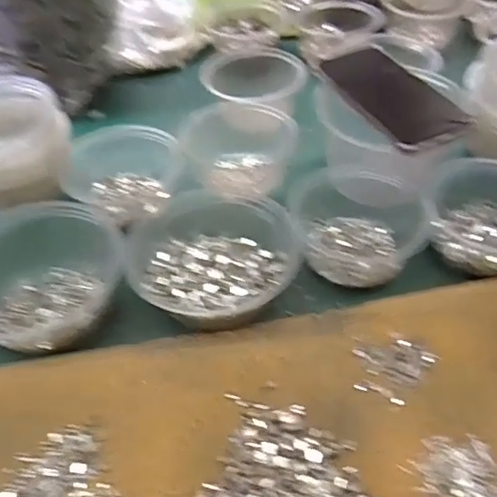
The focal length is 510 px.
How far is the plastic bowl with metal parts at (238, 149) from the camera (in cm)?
54.2
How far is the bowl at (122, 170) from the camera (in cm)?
51.4
